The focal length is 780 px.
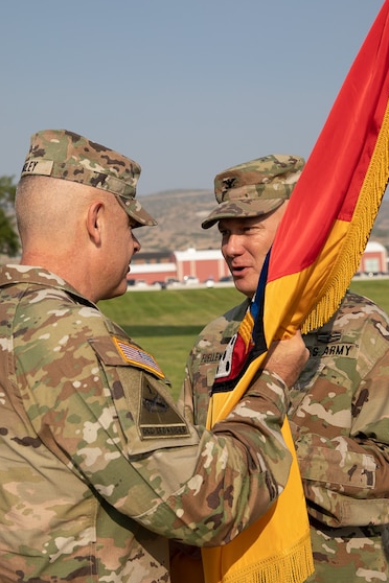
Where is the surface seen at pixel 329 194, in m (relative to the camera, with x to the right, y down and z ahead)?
(0.50, -0.36, 2.89)

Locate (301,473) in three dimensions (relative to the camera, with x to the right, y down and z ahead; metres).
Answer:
(0.40, 0.68, 2.94)

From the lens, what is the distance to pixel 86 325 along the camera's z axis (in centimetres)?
219

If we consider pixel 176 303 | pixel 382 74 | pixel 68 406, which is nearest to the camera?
pixel 68 406

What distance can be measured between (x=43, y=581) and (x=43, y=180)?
47.3 inches

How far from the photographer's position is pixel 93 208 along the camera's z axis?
2.50m

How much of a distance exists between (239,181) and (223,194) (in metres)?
0.13

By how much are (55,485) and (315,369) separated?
1.36m

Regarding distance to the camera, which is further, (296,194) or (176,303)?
(176,303)

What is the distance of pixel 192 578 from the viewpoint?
2.82 metres

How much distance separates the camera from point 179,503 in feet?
6.90

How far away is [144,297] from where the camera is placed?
2456 inches

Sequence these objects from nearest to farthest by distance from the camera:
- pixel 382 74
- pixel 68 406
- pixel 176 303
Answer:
pixel 68 406 → pixel 382 74 → pixel 176 303

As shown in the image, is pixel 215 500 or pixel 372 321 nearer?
pixel 215 500

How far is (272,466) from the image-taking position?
231 cm

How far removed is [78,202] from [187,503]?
3.27 feet

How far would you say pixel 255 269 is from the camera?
366 centimetres

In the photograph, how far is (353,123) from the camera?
2832mm

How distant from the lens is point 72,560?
2182 millimetres

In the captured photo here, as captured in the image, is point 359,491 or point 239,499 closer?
point 239,499

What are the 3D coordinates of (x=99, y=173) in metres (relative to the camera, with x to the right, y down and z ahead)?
(-0.31, -0.38, 2.52)

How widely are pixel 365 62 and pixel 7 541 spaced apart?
200 cm

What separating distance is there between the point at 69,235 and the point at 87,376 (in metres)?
0.57
